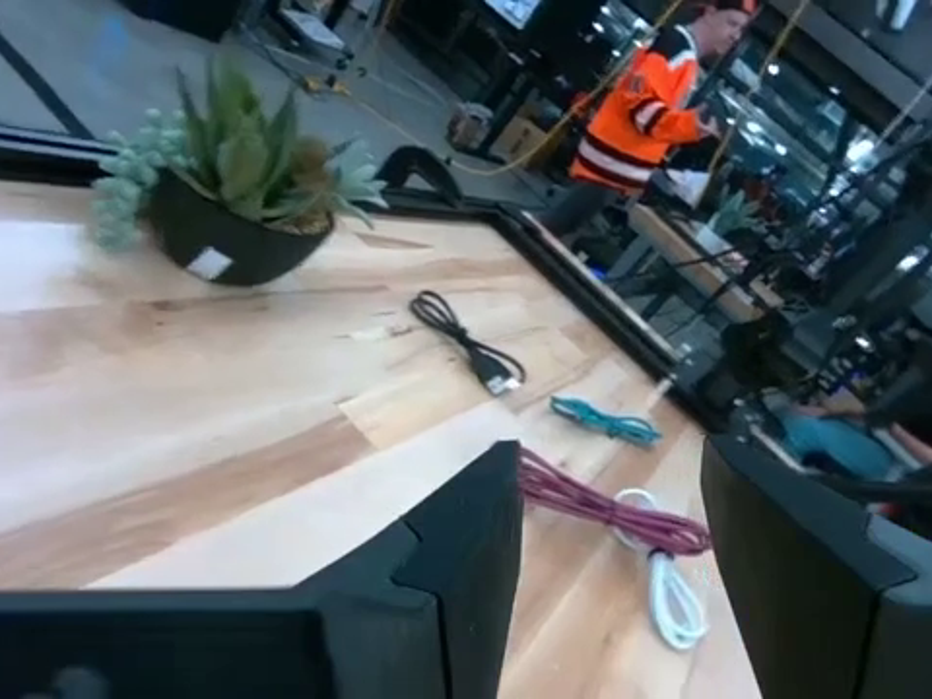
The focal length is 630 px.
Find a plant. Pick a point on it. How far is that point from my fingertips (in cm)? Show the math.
Where the fingertips would meet: pixel (612, 465), depth ≈ 11.0 cm
Plant: pixel (286, 181), depth ≈ 33.8 cm
Ahead = object depth - fingertip depth = 33.8 - 11.0 = 22.8 cm
Right of the fingertips ≈ -15.5 cm
Down from the fingertips ≈ -11.3 cm
Distance = √(ahead² + right² + down²) = √(22.8² + (-15.5)² + (-11.3)²) = 29.8 cm
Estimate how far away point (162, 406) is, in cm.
28.1
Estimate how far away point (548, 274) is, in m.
0.81
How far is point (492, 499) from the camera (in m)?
0.08
